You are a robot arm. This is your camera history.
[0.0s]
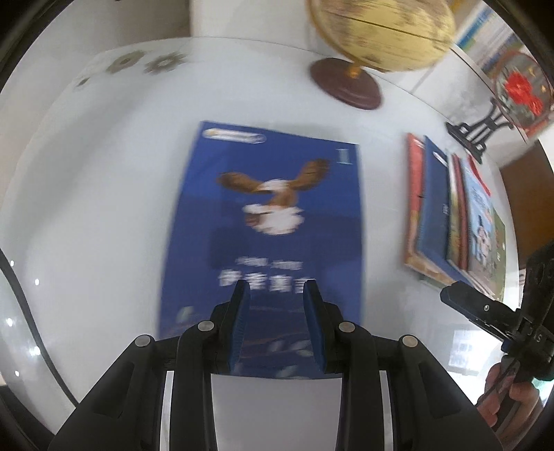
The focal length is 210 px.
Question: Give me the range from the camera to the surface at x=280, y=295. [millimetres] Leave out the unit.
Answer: 154

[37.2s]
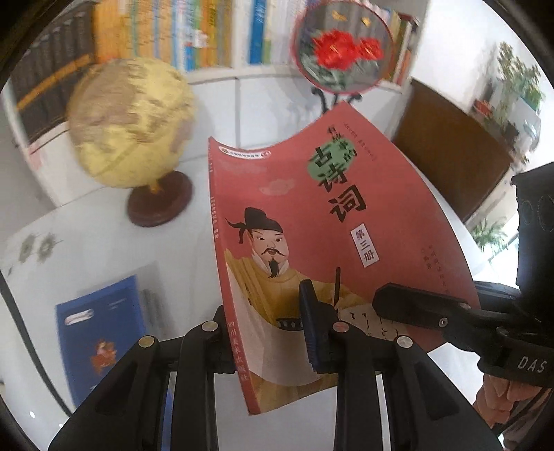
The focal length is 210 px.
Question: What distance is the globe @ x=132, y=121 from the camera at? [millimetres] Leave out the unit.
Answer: 165

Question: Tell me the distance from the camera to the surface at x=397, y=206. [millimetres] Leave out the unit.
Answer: 120

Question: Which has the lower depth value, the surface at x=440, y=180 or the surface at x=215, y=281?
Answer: surface at x=215, y=281

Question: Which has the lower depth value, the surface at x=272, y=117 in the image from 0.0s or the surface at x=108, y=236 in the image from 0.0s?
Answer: surface at x=108, y=236 in the image from 0.0s

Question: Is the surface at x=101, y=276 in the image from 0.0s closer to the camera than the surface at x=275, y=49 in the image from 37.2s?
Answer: Yes

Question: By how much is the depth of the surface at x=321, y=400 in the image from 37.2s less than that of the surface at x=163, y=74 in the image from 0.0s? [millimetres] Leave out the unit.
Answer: 38

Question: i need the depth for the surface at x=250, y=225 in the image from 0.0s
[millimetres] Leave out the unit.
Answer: 167

